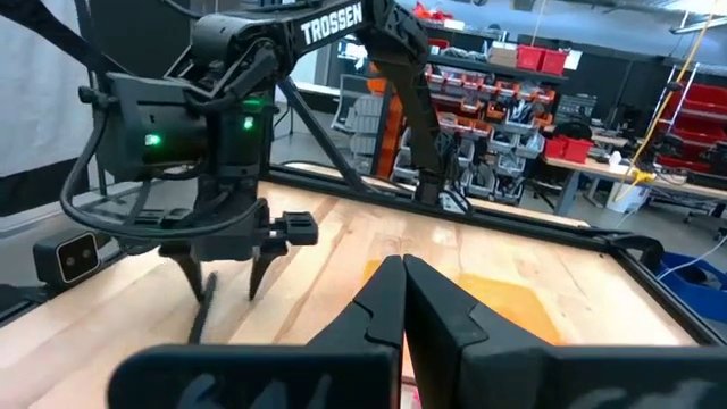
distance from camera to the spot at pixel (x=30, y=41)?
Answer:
178.2 cm
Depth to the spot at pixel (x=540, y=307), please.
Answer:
42.7 cm
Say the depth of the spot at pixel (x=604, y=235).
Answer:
71.0 cm
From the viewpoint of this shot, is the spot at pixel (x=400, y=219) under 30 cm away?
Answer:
no
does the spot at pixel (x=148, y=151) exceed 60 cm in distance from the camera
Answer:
no
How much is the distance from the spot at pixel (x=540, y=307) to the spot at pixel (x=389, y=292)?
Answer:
41.4 cm
